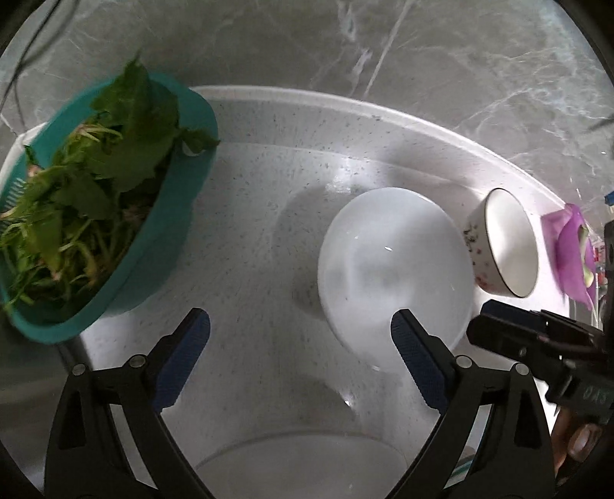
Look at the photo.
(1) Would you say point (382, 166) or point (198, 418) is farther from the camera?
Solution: point (382, 166)
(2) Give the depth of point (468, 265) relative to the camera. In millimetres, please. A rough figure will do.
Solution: 183
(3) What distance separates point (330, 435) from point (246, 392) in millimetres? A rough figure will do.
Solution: 89
